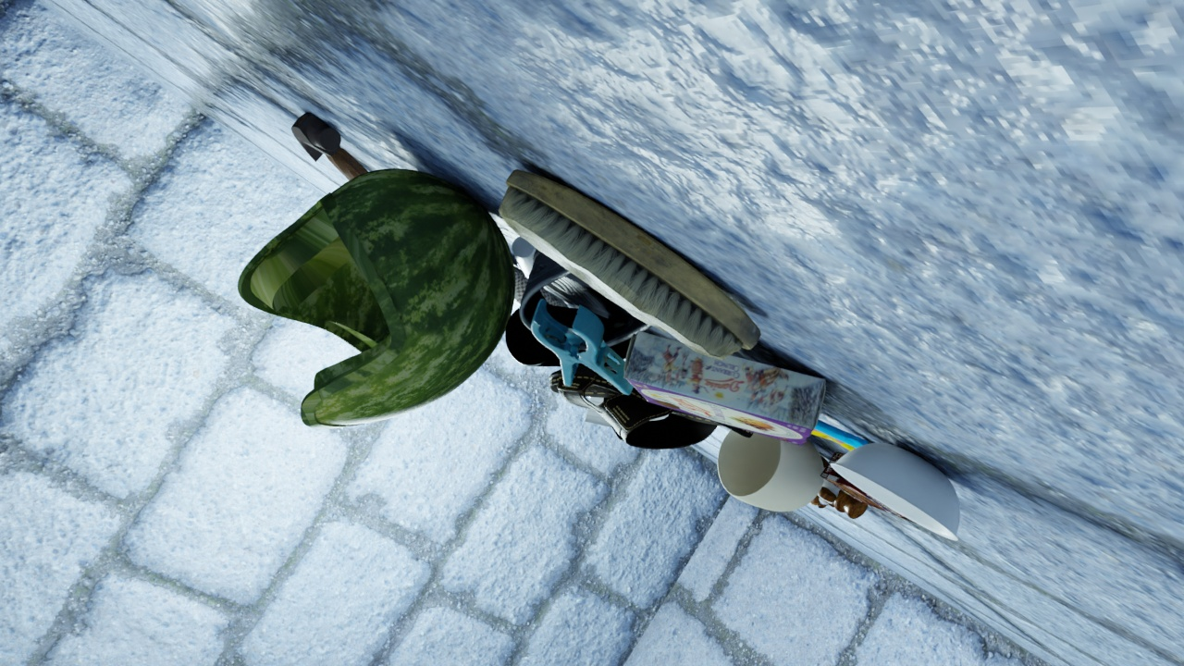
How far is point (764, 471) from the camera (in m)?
0.935
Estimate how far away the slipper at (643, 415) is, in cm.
94.4
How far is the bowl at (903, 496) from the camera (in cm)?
68.4
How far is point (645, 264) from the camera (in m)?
0.535
